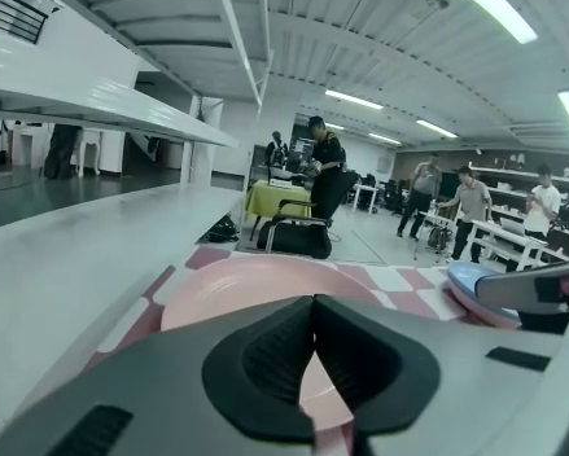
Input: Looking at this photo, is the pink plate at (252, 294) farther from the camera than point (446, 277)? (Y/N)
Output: N.
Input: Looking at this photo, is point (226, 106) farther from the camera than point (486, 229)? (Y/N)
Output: Y.
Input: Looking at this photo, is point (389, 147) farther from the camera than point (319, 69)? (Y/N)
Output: Y.
